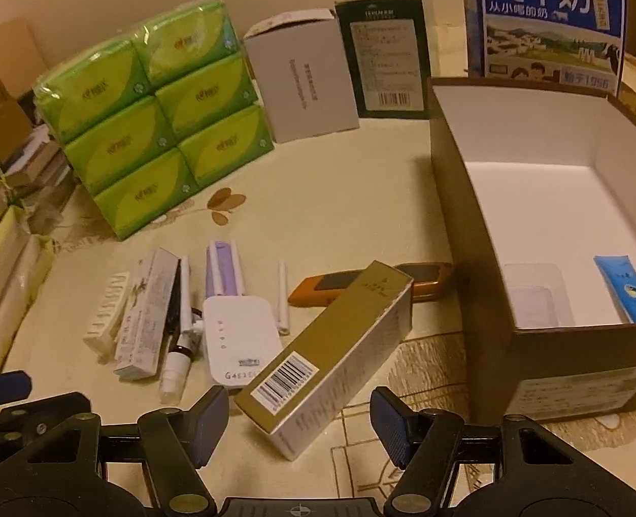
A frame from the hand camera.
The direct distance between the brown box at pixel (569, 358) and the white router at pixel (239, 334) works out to 8.6 inches.
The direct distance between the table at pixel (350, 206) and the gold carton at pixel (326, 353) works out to 9.2 inches.
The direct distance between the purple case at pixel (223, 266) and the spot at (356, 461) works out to 8.7 inches.
